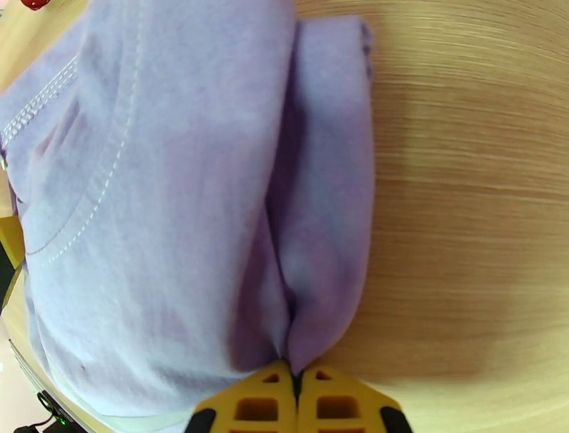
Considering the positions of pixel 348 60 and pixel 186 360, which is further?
pixel 186 360

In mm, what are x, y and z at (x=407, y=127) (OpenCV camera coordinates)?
(30, -25, 70)

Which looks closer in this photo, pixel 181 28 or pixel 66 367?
pixel 181 28

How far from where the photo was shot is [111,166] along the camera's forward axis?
0.298 ft

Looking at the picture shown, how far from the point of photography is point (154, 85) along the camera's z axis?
8.0 centimetres

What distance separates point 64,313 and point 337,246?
0.150 meters

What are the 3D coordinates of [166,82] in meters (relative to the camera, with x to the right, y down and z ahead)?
(-0.039, -0.044, 0.078)

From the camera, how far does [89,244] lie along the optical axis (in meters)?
0.101

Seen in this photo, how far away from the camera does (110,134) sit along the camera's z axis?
90 mm

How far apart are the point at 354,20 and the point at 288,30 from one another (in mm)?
18

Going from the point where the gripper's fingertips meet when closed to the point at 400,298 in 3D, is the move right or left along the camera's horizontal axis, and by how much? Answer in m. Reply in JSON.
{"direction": "right", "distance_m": 0.029}

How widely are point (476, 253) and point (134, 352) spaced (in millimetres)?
133

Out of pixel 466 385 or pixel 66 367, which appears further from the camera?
pixel 66 367

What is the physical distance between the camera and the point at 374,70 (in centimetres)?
6.9

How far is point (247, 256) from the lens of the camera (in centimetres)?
8.2

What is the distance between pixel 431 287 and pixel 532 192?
41 mm

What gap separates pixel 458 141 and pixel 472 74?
20 mm

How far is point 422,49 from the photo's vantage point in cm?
6.3

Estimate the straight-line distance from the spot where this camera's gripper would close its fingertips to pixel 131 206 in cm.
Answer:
7.9

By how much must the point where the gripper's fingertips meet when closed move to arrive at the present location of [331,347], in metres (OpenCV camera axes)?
(0.010, -0.009, 0.001)

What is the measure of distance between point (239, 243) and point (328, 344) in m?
0.040

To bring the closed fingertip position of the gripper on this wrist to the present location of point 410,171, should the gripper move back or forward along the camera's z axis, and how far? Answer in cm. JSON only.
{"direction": "back", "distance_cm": 1.7}

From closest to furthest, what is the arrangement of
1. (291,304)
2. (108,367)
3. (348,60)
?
(348,60)
(291,304)
(108,367)

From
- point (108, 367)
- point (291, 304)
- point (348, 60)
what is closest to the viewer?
point (348, 60)

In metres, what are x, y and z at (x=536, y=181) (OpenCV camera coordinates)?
(0.068, -0.012, 0.060)

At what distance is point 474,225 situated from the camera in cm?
6.9

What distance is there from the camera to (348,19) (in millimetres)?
63
